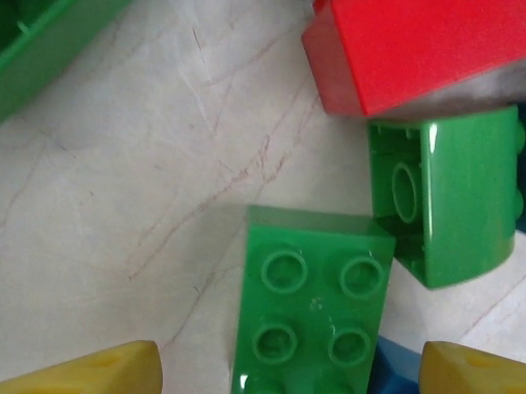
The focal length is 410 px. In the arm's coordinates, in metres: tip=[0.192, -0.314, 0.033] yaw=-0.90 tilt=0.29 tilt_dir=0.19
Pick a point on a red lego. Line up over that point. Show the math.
Red lego: pixel (389, 39)
Spot straight below the gripper: (291, 363)
Error right in the picture ≈ 0.014 m
Error up in the picture ≈ 0.066 m
Picture right, in the arm's axes = (cos(yaw), sin(yaw)) = (cos(-0.90), sin(-0.90)) = (0.622, -0.783)
Picture up, in the arm's axes = (-sin(yaw), cos(yaw)) = (0.783, 0.622)
Move = error right * picture right + error up * picture up = 0.014 * (0.622, -0.783) + 0.066 * (0.783, 0.622) = (0.060, 0.030) m
Target = tip + move = (0.192, -0.314) + (0.060, 0.030) = (0.252, -0.284) m
Length of the move = sqrt(0.060^2 + 0.030^2) = 0.067 m
Lined up to begin with (within 0.02 m)? 0.067 >= 0.02, so no
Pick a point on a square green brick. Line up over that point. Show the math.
Square green brick: pixel (317, 268)
Spot straight below the gripper: (291, 363)
Error right in the picture ≈ 0.006 m
Error up in the picture ≈ 0.023 m
Picture right, in the arm's axes = (cos(yaw), sin(yaw)) = (cos(-0.90), sin(-0.90)) = (0.622, -0.783)
Picture up, in the arm's axes = (-sin(yaw), cos(yaw)) = (0.783, 0.622)
Move = error right * picture right + error up * picture up = 0.006 * (0.622, -0.783) + 0.023 * (0.783, 0.622) = (0.022, 0.010) m
Target = tip + move = (0.192, -0.314) + (0.022, 0.010) = (0.214, -0.304) m
Length of the move = sqrt(0.022^2 + 0.010^2) = 0.024 m
Lined up to begin with (within 0.02 m)? 0.024 >= 0.02, so no
